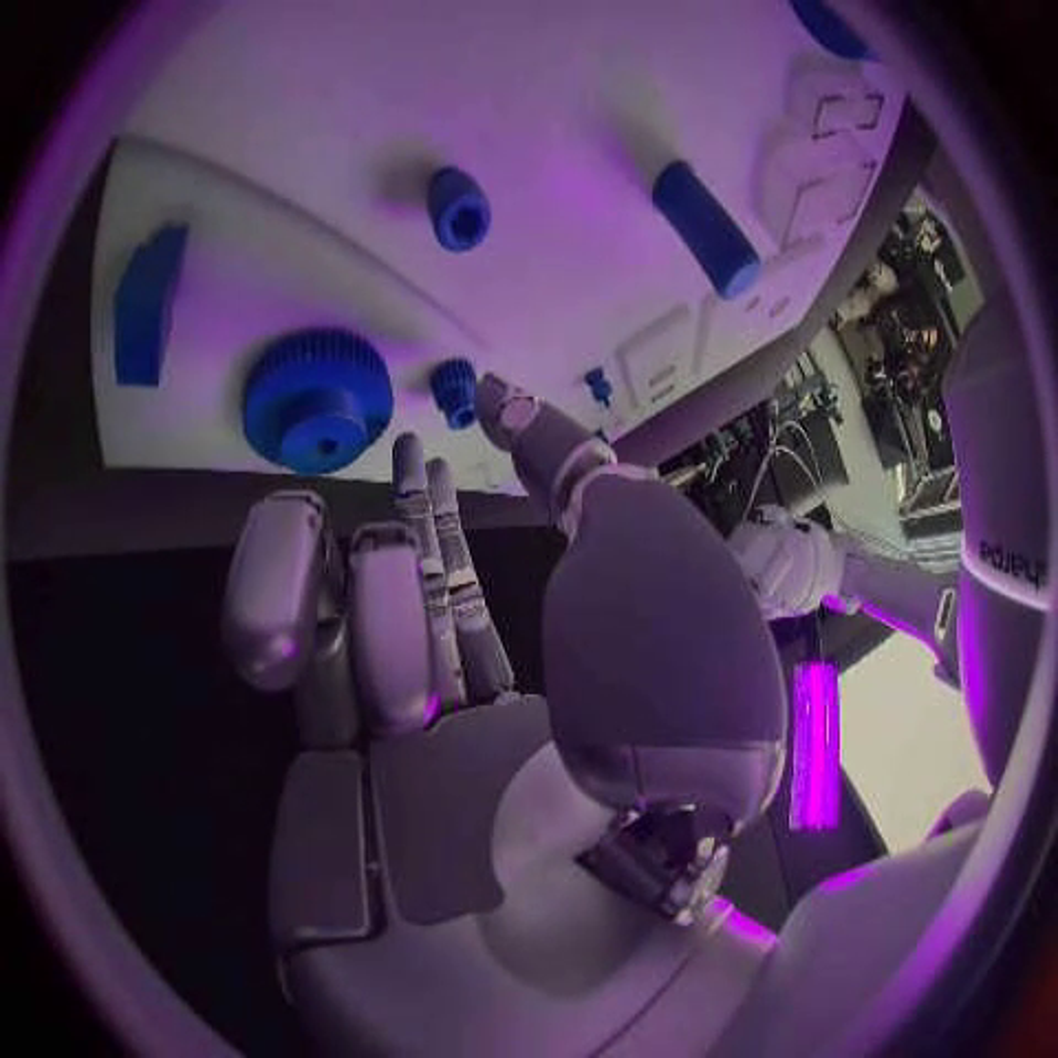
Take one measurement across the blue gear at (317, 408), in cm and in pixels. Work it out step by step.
Actual size ≈ 4.7 cm
Edges: (317, 329), (317, 472)
Size in pixels = 472 - 329 = 143 px
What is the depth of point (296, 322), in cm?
7.2
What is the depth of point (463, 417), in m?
0.133
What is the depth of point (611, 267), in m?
0.106
